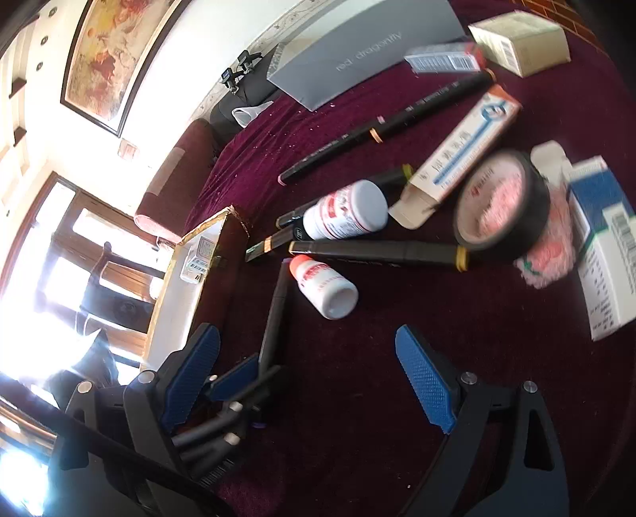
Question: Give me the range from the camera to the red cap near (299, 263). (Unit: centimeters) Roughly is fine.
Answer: I'd estimate 19 centimetres.

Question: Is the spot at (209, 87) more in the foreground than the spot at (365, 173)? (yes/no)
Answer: no

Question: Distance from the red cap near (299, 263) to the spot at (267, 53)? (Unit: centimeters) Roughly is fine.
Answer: ~162 centimetres

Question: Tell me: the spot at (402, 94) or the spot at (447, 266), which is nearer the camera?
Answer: Going with the spot at (447, 266).

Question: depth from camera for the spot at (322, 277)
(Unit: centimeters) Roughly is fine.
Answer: 16 centimetres from the camera.

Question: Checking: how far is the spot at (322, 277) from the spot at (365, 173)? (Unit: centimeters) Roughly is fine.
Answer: That's roughly 11 centimetres.

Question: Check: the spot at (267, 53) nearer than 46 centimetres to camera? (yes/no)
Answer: no

